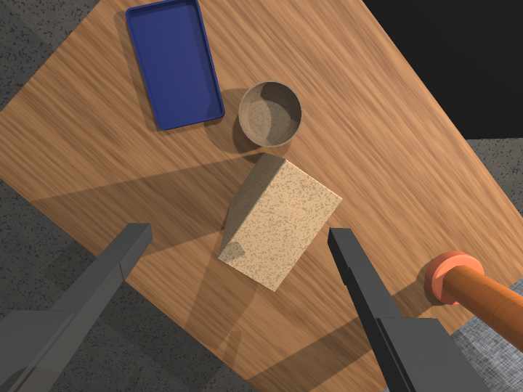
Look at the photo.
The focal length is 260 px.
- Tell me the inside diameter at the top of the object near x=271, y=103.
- 0.08 m
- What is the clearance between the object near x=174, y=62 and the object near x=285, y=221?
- 0.08 m
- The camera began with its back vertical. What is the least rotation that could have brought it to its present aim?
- 79 deg
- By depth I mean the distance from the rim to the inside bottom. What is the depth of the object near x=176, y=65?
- 0.01 m
